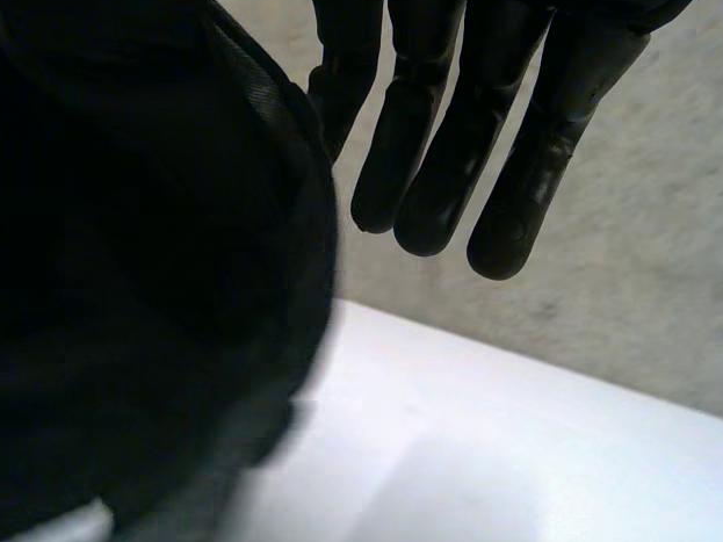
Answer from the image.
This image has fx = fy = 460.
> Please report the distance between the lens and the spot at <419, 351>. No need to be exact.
approx. 60 centimeters
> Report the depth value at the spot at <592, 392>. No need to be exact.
approx. 56 centimeters
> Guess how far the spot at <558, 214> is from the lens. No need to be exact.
approx. 60 centimeters
